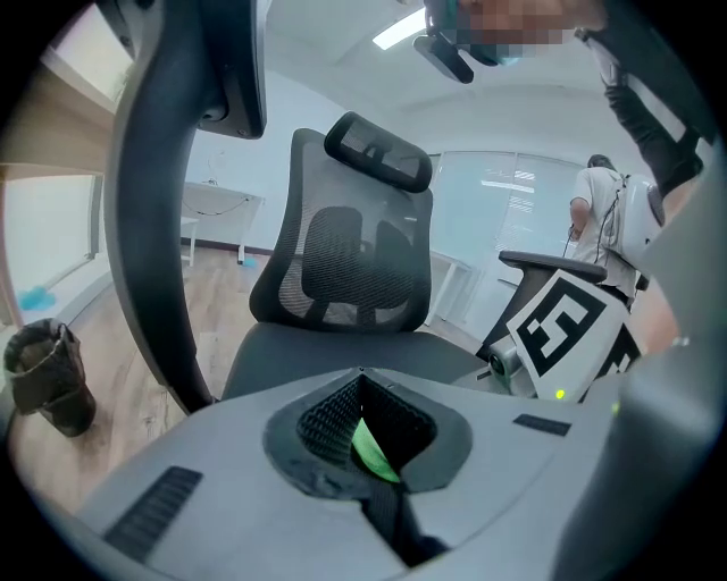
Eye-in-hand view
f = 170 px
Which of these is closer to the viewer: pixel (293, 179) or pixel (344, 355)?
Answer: pixel (344, 355)
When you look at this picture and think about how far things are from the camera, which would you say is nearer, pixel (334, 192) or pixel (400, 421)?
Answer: pixel (400, 421)
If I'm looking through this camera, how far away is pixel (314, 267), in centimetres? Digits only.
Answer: 36.5
